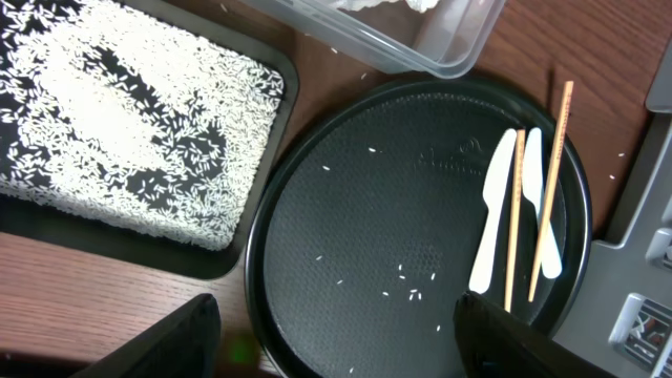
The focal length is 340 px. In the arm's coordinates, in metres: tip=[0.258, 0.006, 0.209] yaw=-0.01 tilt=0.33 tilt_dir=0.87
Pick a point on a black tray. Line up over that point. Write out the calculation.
Black tray: at (32, 221)
Spot straight below the gripper: (285, 181)
Gap right in the image ≈ -0.191 m
Gap up in the image ≈ -0.025 m
Image right, in the arm's axes = (cos(yaw), sin(yaw)) = (cos(-0.01), sin(-0.01)) = (1.000, -0.010)
Image up, in the arm's axes = (-sin(yaw), cos(yaw)) = (0.010, 1.000)
Move = gap right × image right + gap up × image up = -0.191 × (1.000, -0.010) + (-0.025) × (0.010, 1.000) = (-0.191, -0.023) m
Target = tip + move = (0.258, 0.006) + (-0.191, -0.023) = (0.067, -0.017) m
Length of the move = √((-0.191)² + (-0.023)²) = 0.192 m
Lined up before the move (within 0.02 m)? 0.192 ≥ 0.02, so no
